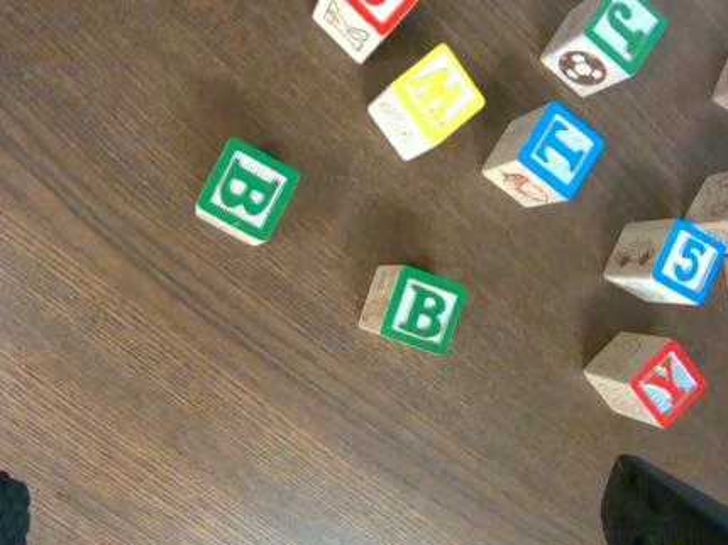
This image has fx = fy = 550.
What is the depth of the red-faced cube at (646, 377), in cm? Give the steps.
True span ≈ 4.1 cm
Edge pixels: (615, 409), (678, 346)
Apparent span = sqrt((678 - 615)^2 + (409 - 346)^2) = 89 px
Depth = focal length * true span / apparent span = 550 * 4.1 / 89 = 25.3 cm
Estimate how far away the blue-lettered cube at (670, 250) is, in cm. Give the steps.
True span ≈ 3.7 cm
Edge pixels: (649, 300), (683, 222)
Apparent span = sqrt((683 - 649)^2 + (300 - 222)^2) = 85 px
Depth = focal length * true span / apparent span = 550 * 3.7 / 85 = 23.9 cm
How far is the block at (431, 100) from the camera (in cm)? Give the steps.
True span ≈ 4.0 cm
Edge pixels: (387, 136), (466, 72)
Apparent span = sqrt((466 - 387)^2 + (136 - 72)^2) = 102 px
Depth = focal length * true span / apparent span = 550 * 4.0 / 102 = 21.6 cm
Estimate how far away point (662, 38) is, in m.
0.266
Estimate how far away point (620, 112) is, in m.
0.264
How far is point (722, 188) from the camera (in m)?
0.261
